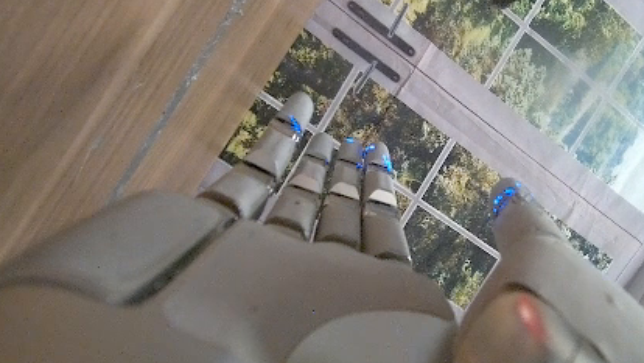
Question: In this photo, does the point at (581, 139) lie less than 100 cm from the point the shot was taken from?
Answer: yes

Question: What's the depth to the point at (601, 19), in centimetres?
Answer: Around 49.8 cm.

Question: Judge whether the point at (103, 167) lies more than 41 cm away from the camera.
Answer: no

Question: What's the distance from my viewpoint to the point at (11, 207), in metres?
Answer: 0.230 m from the camera.

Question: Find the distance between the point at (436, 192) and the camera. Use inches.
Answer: 22.8 in.

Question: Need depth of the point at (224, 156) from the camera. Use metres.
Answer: It's roughly 0.588 m from the lens.

